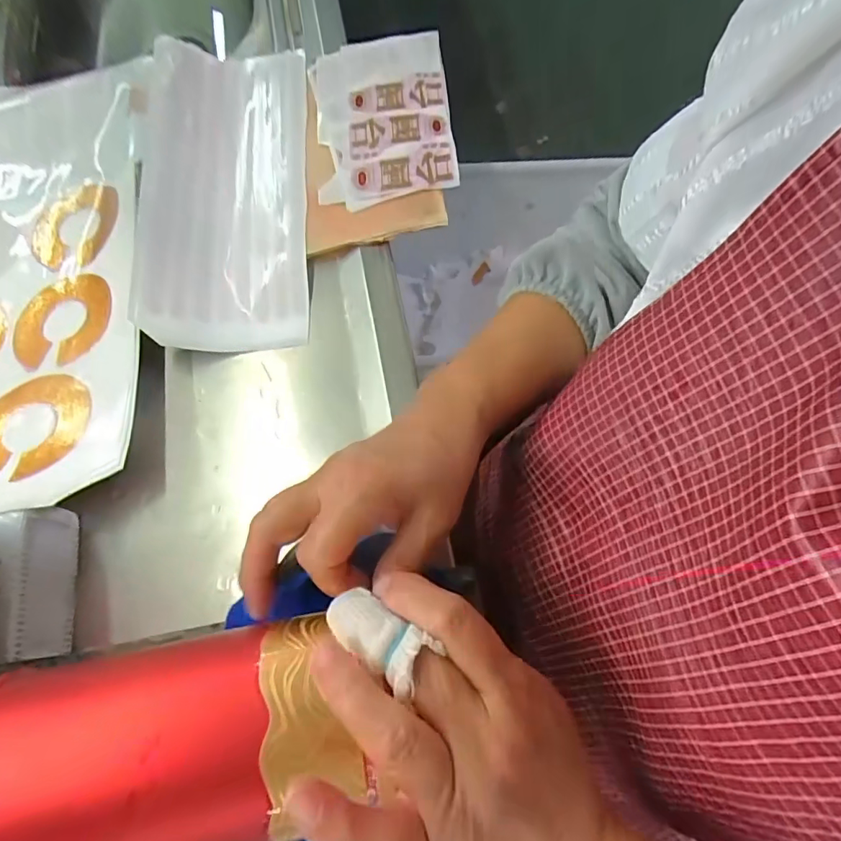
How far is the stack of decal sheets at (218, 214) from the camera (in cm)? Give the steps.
Endpoints: (208, 53), (208, 353)
Physical size ≈ 25.9 cm
Apparent size = 353 - 53 = 300 px
Focal length ≈ 500 px
Depth = focal length * physical size / apparent size = 500 * 25.9 / 300 = 43.2 cm
